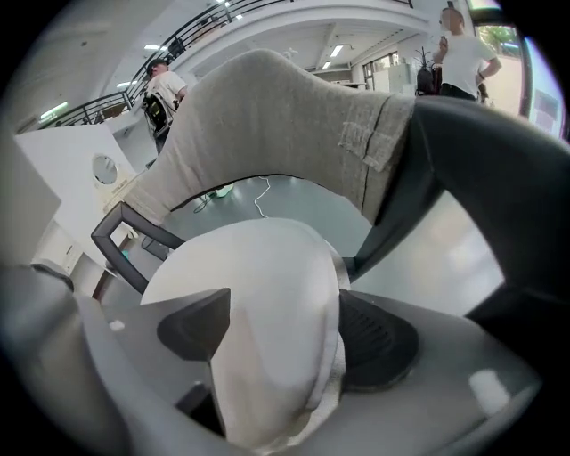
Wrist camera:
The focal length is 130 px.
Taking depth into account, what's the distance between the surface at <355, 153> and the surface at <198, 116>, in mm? Approximately 335mm.
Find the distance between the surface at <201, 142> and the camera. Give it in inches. Approximately 9.9in.
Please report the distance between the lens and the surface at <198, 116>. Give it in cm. Approximately 22.2cm.
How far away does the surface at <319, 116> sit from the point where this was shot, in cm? Approximately 12.1cm.
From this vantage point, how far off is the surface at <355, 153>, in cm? Approximately 9.8cm.
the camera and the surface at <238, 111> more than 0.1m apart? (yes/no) Yes.
